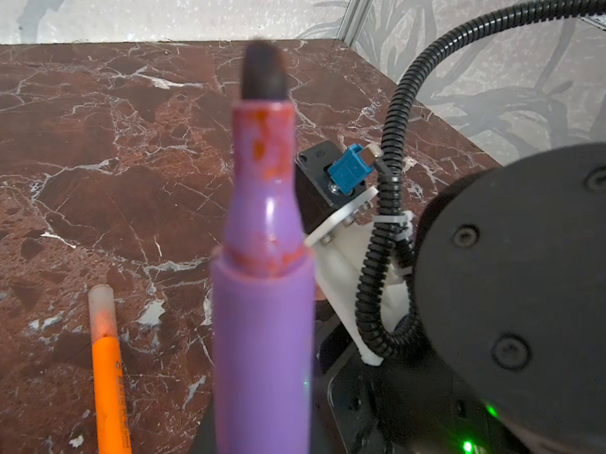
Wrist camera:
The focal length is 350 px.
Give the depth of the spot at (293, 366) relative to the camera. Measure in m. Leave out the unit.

0.05

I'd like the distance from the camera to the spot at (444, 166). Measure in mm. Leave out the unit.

515

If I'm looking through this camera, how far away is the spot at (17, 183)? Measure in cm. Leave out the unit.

26

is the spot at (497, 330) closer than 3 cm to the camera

No

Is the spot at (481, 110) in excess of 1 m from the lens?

No

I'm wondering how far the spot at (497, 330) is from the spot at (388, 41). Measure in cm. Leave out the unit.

77

